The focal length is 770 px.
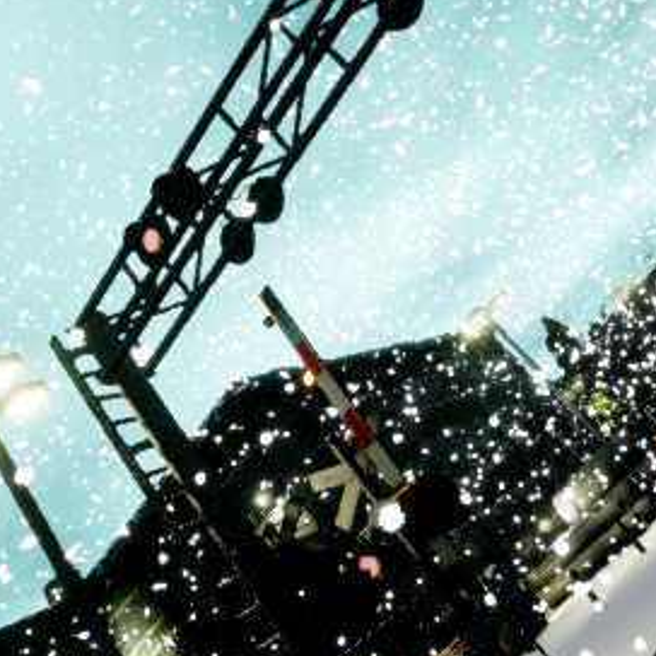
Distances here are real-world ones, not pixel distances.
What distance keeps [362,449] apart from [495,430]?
111ft

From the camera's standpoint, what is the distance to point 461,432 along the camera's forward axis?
40.9 meters

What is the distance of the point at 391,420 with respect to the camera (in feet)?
126

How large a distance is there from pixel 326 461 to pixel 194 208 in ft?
80.7

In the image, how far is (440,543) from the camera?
10590 mm

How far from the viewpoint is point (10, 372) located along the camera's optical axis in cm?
1357

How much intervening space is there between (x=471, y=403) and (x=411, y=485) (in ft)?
113

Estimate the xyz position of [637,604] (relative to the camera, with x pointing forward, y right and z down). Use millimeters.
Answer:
(16464, 6648, 5774)

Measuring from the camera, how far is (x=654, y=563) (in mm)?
19718

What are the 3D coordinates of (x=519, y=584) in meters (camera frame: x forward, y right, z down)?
(32.67, 8.15, 10.51)

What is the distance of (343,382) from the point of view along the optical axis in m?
38.4

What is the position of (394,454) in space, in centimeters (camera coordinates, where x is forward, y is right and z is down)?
(1108, 99, 173)

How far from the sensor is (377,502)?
11069mm

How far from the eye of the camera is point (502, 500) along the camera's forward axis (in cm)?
3876

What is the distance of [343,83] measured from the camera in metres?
9.57

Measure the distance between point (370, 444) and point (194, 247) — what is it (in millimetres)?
3690
